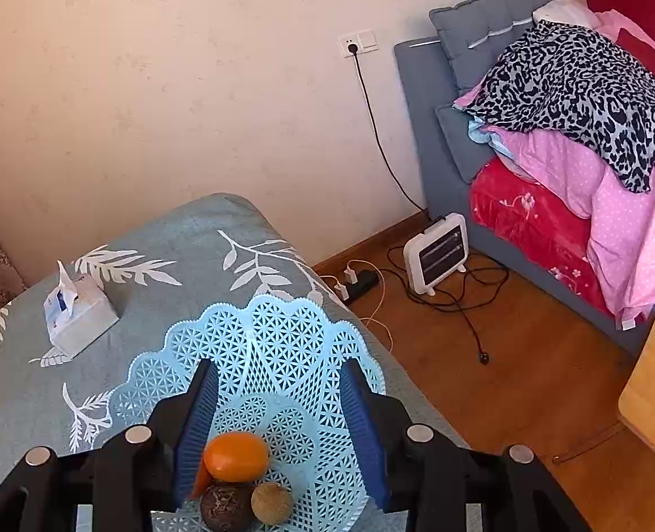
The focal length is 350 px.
**Question:** Given the basket @ <279, 329> and the small white heater @ <437, 253>, return the one farther from the camera.
**Answer:** small white heater

**Question:** Which is closer to where the photo was taken from, pixel <153, 226> or the wall socket @ <359, 43>?
**Answer:** pixel <153, 226>

**Question:** Need to know the nearer one: pixel <442, 258> or pixel <320, 481>.
**Answer:** pixel <320, 481>

**Question:** For this photo, is pixel <407, 464> or pixel <1, 252> closer to the camera?
**Answer:** pixel <407, 464>

